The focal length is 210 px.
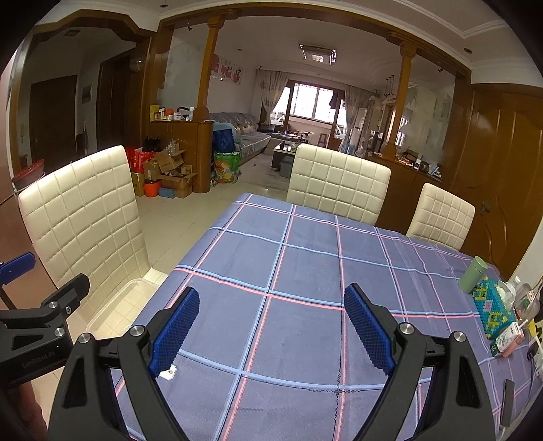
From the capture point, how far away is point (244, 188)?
106.91 inches

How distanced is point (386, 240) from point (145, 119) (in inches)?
109.08

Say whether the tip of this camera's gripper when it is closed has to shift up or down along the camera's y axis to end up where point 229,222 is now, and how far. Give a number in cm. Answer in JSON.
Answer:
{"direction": "up", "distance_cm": 6.0}

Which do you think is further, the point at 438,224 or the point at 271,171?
the point at 271,171

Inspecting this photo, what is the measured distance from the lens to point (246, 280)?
403 mm

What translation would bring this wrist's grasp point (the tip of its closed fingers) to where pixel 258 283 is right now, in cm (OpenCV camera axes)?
(-2.5, 6.6, 27.2)

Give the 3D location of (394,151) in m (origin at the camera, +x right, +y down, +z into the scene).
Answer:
(1.252, -0.800, 1.736)

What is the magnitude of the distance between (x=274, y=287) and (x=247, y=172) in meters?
3.119

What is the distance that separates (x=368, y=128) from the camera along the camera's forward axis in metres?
4.350

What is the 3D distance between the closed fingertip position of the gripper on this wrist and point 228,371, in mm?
210

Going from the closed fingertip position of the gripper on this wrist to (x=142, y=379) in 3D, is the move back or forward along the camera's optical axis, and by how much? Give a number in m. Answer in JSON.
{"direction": "back", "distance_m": 0.082}

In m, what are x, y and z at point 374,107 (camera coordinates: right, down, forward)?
(2.524, -2.999, 3.977)

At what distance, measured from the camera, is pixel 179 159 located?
2125 mm

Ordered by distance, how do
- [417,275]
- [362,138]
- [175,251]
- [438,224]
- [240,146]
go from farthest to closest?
[362,138], [240,146], [175,251], [438,224], [417,275]

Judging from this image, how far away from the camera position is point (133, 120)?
1959mm

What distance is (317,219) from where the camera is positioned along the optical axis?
66.2 cm

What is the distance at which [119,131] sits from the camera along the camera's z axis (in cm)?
232.3

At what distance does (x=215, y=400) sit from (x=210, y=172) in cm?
272.2

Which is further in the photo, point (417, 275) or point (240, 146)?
point (240, 146)

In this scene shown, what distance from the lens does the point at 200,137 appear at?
206.0 cm

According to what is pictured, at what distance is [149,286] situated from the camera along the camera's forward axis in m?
0.505

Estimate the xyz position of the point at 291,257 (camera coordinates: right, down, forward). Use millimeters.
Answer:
(48, 63, 483)

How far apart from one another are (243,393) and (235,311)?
0.484 ft

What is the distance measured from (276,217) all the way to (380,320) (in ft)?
1.817

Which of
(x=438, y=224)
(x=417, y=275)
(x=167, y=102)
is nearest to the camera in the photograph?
(x=417, y=275)

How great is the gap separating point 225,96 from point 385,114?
3.497 m
